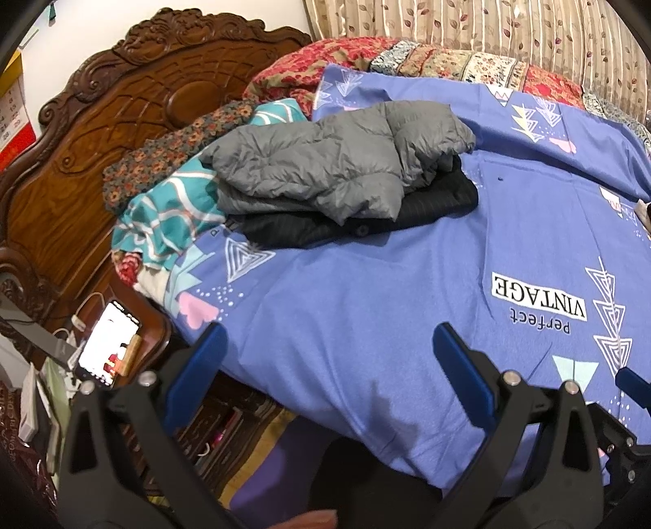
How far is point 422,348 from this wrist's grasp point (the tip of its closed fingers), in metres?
0.146

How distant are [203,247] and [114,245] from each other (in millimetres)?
353

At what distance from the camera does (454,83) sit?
0.487m

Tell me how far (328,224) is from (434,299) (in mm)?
181

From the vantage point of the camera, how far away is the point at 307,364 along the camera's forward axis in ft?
0.804

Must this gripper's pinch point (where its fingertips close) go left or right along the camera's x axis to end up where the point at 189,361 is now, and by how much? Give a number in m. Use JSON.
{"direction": "left", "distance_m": 0.051}

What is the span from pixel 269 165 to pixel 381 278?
234 mm

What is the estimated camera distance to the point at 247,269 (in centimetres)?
36.0

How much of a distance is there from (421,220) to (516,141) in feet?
1.188

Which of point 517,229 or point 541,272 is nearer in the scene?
point 541,272

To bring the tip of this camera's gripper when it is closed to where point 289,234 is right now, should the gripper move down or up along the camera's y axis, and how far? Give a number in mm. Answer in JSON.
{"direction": "up", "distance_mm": 72}

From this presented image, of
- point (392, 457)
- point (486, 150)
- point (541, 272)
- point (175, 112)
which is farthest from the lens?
point (175, 112)

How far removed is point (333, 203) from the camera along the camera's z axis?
1.055 ft

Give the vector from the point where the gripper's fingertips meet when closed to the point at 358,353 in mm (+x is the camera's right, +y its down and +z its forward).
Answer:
(30, 62, 114)

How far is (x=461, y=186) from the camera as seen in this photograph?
333mm

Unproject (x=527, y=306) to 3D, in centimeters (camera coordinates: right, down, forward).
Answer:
(23.9, 5.7, 23.1)

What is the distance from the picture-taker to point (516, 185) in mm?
374

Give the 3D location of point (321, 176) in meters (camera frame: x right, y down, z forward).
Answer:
(-0.010, -0.112, 0.326)

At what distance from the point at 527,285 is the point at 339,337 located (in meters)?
0.249

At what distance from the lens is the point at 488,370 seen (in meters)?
0.067

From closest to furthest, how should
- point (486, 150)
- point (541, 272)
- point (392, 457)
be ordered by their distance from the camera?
1. point (392, 457)
2. point (541, 272)
3. point (486, 150)

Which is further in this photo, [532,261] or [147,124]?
[147,124]

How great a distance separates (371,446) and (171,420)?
0.665 ft

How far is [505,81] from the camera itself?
1.403 ft

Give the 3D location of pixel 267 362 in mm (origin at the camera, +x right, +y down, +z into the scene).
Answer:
(-70, 116, 260)

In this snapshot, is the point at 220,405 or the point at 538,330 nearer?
the point at 538,330

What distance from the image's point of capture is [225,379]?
0.500m
